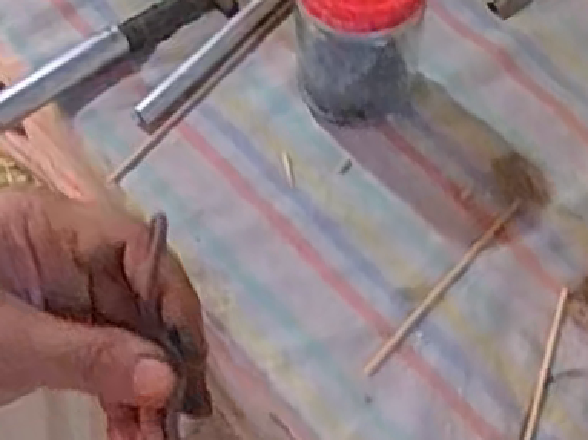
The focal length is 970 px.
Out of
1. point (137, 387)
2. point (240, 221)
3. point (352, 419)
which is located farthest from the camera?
point (240, 221)

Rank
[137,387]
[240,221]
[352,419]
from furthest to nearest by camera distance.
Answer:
1. [240,221]
2. [352,419]
3. [137,387]

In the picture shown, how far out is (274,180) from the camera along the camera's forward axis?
1.760 feet

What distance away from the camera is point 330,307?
1.614ft

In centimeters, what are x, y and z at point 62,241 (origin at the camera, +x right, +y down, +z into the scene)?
(-8.0, 0.7, 33.7)

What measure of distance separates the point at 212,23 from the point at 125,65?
5.8cm

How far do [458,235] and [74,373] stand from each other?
24.8 centimetres

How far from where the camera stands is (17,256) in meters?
0.34

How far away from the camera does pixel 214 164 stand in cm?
53.5

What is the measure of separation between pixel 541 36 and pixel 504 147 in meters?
0.08

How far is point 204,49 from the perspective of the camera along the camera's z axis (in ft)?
1.87

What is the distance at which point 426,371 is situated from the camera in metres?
0.47

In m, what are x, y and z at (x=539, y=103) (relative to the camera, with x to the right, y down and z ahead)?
(0.144, -0.068, 0.561)

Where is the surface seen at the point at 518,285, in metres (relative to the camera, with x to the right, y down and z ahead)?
(0.117, 0.034, 0.500)

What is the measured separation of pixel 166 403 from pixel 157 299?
0.04 meters

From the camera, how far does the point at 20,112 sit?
53.2cm

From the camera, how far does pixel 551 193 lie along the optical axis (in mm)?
531

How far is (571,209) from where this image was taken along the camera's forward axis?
0.52m

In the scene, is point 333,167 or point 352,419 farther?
point 333,167

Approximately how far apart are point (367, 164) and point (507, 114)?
0.09 metres

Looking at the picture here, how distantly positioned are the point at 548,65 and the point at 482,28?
4.7 cm

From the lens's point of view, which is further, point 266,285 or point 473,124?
point 473,124
